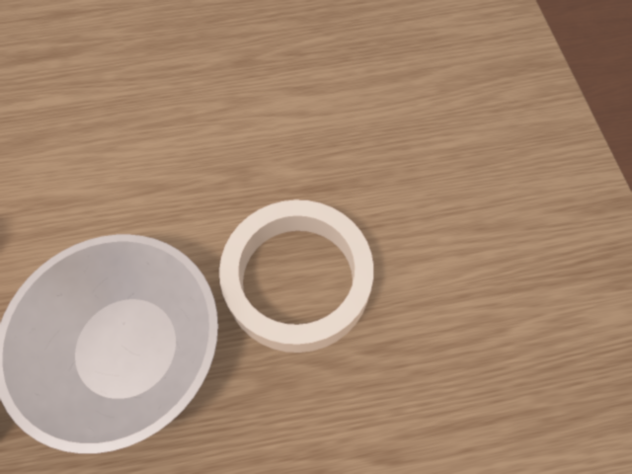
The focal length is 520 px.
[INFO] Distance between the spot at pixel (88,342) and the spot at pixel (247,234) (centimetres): 12 centimeters
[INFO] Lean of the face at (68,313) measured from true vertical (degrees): 42°
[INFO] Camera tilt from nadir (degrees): 24°
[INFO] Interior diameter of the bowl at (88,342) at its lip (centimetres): 12 centimeters
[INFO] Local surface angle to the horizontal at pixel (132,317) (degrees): 0°
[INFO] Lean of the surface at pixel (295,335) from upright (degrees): 90°
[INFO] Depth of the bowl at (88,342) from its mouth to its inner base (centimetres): 3 centimeters
